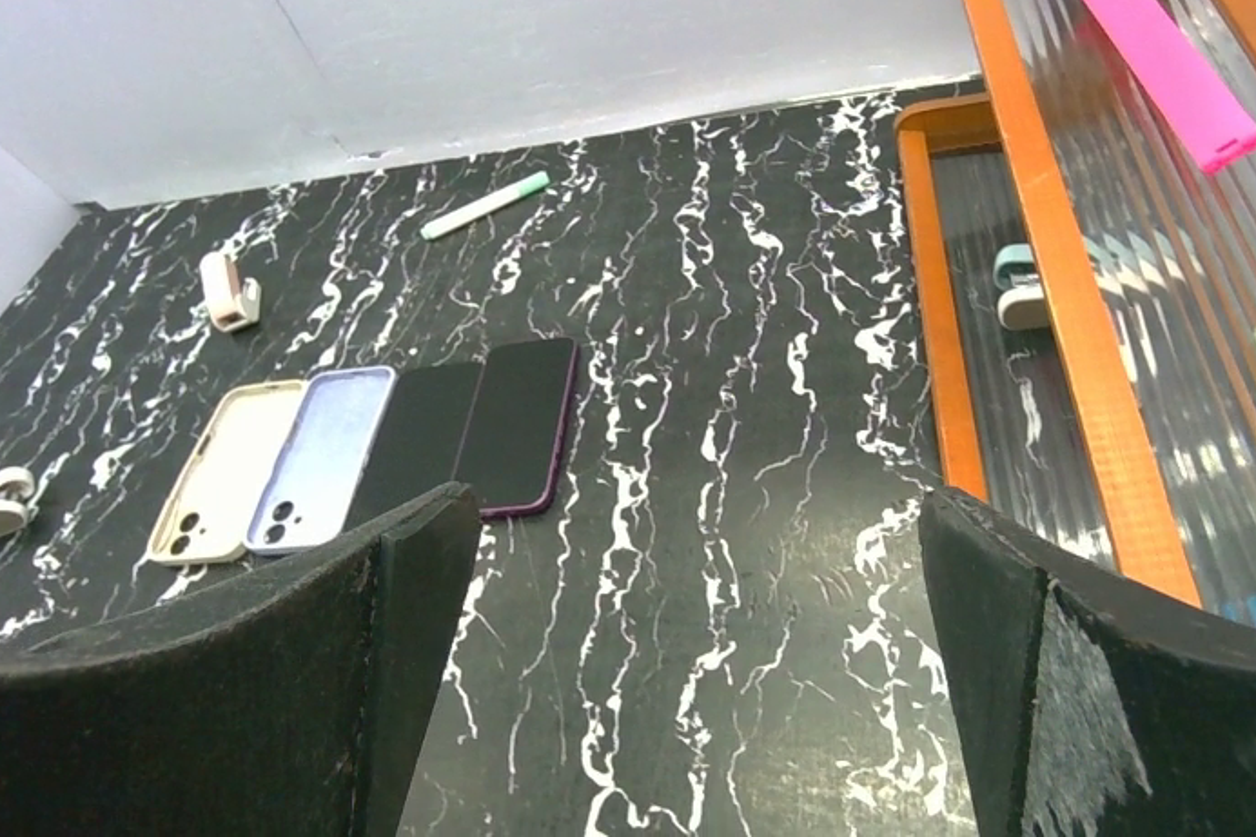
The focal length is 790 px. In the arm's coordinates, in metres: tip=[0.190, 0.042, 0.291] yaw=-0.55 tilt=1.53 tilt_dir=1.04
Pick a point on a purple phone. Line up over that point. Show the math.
Purple phone: pixel (523, 400)
Where the gripper would land: (852, 801)
Offset right in the picture ≈ -0.208 m
Offset up in the picture ≈ 0.270 m
Picture right, in the arm's axes = (cos(yaw), sin(yaw)) = (cos(-0.55), sin(-0.55)) = (0.853, -0.523)
Picture up, in the arm's axes = (-sin(yaw), cos(yaw)) = (0.523, 0.853)
Move = offset right × picture right + offset up × picture up = -0.208 × (0.853, -0.523) + 0.270 × (0.523, 0.853) = (-0.036, 0.339) m
Target = tip + move = (0.190, 0.042) + (-0.036, 0.339) = (0.154, 0.381) m
Distance to move = √((-0.036)² + 0.339²) = 0.341 m
Lined up to begin with (within 0.02 m)? 0.341 ≥ 0.02, so no
